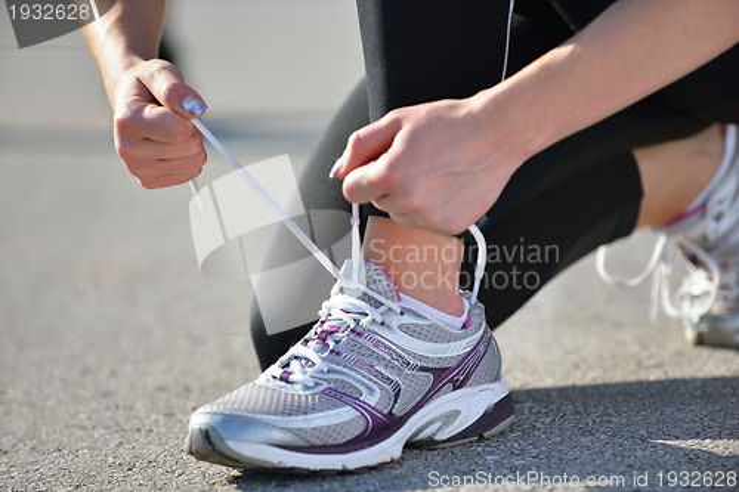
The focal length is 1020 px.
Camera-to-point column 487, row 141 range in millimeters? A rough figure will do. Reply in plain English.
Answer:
I'd say 677 millimeters.
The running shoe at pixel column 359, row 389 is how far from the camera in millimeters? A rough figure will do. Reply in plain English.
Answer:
Somewhere near 762 millimeters.
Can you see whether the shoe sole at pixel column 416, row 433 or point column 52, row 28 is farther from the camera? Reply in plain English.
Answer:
Point column 52, row 28 is the more distant one.
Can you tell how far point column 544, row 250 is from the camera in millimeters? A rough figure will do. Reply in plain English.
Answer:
That's 946 millimeters.
